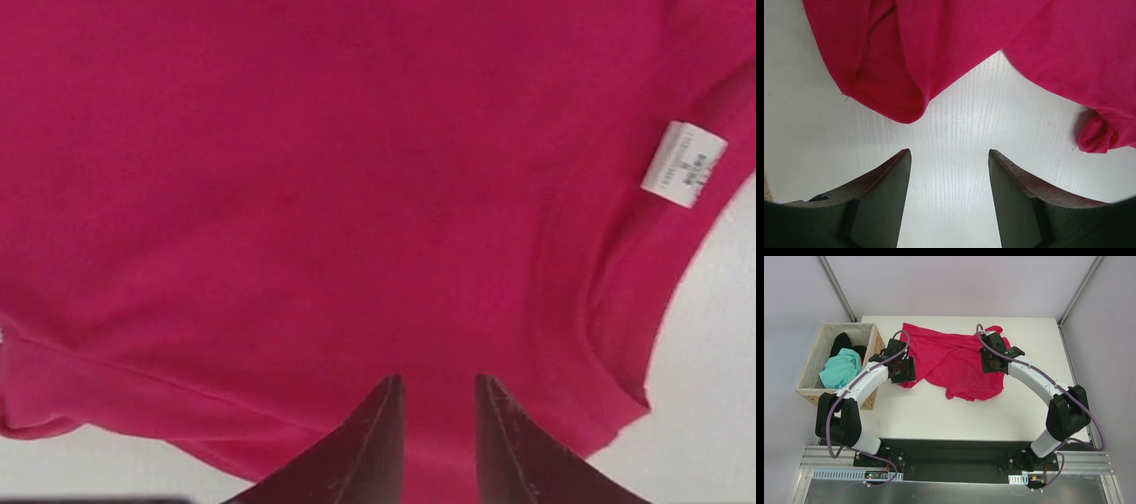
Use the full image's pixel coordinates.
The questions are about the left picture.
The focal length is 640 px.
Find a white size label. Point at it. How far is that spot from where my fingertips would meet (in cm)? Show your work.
Where the fingertips would meet: at (437, 393), depth: about 14.9 cm
White size label: at (685, 164), depth: about 21.2 cm
Forward = object depth - fingertip depth = 21.2 - 14.9 = 6.3 cm
Right of the fingertips: about 8.2 cm
Down from the fingertips: about -6.9 cm
Total distance = sqrt(forward^2 + right^2 + down^2) = sqrt(6.3^2 + 8.2^2 + (-6.9)^2) = 12.4 cm
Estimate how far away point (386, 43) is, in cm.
23.4
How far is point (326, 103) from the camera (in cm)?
23.8
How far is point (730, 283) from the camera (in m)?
0.259
